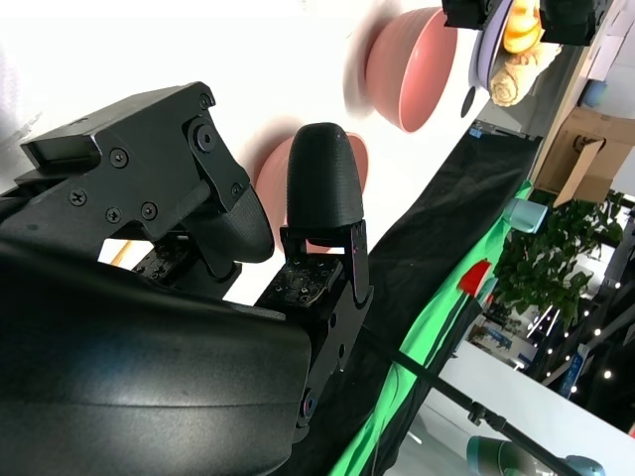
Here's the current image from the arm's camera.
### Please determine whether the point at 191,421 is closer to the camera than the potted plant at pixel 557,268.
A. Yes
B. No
A

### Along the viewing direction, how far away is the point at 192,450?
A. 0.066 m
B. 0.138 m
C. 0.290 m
A

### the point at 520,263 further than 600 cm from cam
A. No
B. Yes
A

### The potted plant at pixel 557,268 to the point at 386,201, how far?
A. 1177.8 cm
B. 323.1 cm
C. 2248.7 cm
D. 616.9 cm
B

